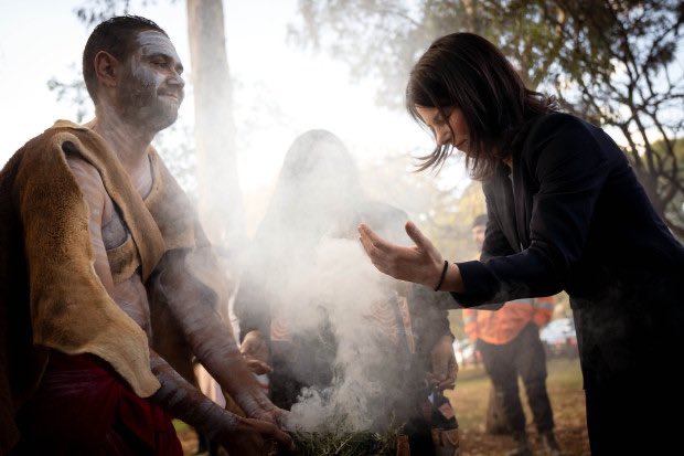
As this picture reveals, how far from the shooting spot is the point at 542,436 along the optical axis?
702 cm

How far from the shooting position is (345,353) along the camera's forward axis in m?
2.97

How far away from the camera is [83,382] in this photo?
72.1 inches

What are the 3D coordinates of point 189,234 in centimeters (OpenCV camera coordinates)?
(-71, 3, 244)

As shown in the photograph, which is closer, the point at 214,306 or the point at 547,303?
the point at 214,306

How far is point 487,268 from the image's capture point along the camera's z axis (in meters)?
1.77

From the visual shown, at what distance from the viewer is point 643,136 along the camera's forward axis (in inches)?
238

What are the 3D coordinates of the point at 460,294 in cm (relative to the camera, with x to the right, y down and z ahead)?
(41, 23, 181)

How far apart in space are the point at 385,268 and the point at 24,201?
4.05ft

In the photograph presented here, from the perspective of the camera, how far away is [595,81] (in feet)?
20.0

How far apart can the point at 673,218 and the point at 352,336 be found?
560 centimetres

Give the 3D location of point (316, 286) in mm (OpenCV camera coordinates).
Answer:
(-160, 360, 3254)

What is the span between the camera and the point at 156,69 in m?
2.22

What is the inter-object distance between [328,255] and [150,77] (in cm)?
160

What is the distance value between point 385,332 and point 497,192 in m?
1.14

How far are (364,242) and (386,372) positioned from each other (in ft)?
4.43

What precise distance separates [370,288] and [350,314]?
0.66 ft

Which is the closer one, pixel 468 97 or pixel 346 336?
pixel 468 97

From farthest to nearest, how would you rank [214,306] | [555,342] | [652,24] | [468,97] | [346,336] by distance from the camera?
[555,342], [652,24], [346,336], [214,306], [468,97]

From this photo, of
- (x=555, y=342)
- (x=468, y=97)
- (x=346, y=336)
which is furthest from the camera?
(x=555, y=342)

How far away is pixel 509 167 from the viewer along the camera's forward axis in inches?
90.4

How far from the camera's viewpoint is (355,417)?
82.4 inches

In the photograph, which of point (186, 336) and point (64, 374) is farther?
point (186, 336)
